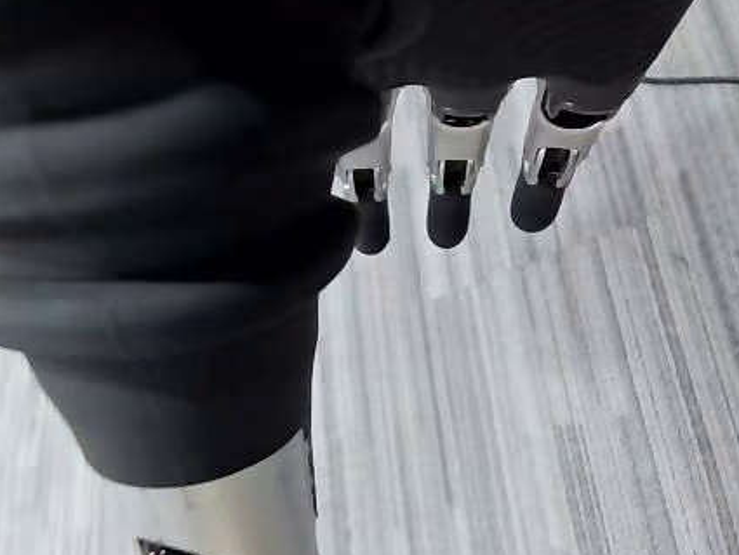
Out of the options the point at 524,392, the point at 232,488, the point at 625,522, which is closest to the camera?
the point at 232,488

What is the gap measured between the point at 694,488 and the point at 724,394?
0.094 m

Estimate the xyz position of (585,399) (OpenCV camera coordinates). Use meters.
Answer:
(0.237, 0.134, 0.563)

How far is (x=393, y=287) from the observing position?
2.623 feet

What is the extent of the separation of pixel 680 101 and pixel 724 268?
0.198m

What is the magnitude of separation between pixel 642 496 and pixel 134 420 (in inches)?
22.56

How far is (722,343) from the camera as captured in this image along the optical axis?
0.501 m

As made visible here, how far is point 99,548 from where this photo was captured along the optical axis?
46.95 inches

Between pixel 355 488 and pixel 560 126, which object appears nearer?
pixel 560 126

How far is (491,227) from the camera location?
0.714 m

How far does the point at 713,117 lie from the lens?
0.574 metres

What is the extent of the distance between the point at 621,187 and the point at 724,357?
0.721ft

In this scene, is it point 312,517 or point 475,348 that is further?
point 475,348

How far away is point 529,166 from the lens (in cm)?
16.1

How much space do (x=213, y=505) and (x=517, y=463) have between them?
0.597 metres

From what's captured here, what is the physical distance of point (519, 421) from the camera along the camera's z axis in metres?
0.604

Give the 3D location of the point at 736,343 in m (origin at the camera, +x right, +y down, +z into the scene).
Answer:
(0.349, 0.063, 0.493)

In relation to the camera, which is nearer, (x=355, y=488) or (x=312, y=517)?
(x=312, y=517)

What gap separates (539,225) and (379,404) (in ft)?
1.967

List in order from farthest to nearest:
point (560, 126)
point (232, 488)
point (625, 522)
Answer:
1. point (625, 522)
2. point (560, 126)
3. point (232, 488)

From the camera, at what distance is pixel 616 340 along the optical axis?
22.14 inches

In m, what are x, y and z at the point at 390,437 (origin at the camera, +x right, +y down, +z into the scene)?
(0.030, 0.227, 0.721)

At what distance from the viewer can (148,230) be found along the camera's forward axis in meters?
0.048
